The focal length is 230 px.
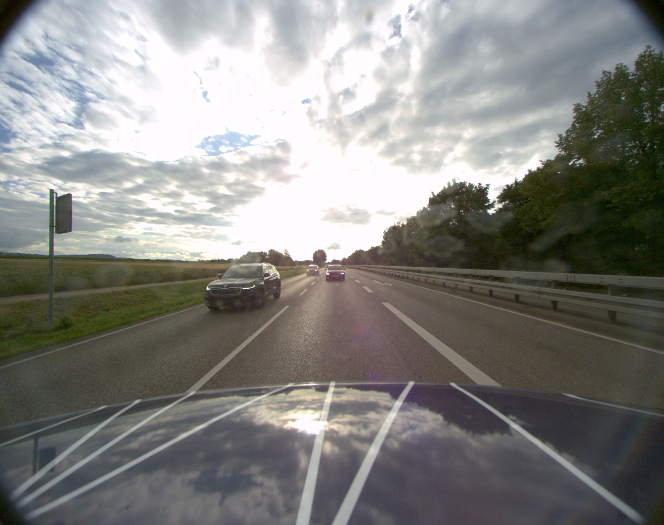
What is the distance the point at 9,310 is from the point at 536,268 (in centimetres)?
3229

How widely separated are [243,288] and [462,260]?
107 feet

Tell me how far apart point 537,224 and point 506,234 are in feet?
13.7

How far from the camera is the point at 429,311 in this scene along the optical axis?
309 inches

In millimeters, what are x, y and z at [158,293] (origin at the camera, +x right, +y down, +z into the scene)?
(-9948, 1611, 13243)

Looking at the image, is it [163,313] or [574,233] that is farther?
[574,233]

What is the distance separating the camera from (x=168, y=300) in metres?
13.0

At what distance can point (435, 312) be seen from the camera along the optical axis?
25.2ft

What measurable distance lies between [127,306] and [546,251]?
2986 cm

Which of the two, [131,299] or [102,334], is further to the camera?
[131,299]

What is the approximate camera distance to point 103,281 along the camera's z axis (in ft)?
48.6

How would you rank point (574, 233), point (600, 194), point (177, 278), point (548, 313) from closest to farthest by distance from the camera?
point (548, 313) → point (600, 194) → point (574, 233) → point (177, 278)

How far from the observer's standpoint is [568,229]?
15.7 meters

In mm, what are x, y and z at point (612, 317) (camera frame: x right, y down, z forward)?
(5722, 1066, 4776)

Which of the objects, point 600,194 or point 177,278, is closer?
point 600,194

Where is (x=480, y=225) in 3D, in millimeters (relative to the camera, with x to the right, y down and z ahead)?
(18863, -5073, 29944)

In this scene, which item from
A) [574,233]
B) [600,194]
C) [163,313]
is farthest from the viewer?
[574,233]

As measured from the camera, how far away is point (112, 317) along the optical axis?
28.5ft

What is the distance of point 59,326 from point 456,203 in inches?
1467

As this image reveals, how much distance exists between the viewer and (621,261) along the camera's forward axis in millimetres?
16553

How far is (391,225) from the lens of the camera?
2689 inches

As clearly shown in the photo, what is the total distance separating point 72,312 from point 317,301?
29.7 ft

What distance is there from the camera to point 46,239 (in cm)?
616
